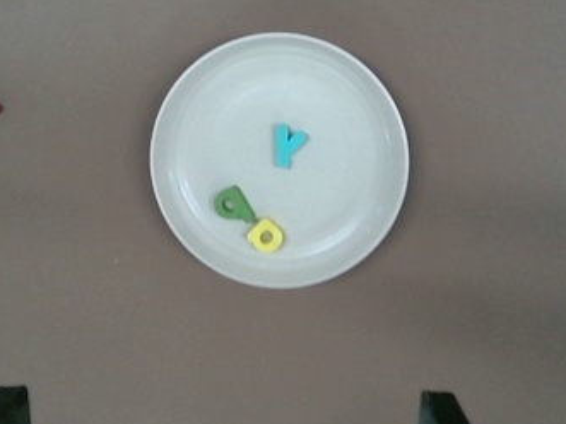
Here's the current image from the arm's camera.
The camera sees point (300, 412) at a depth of 0.587 m.
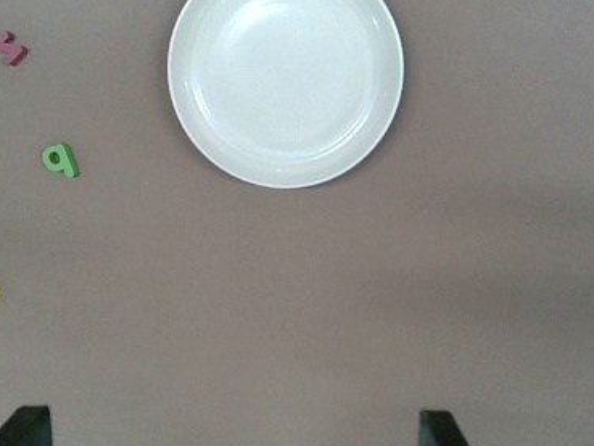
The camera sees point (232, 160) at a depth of 0.554 m.
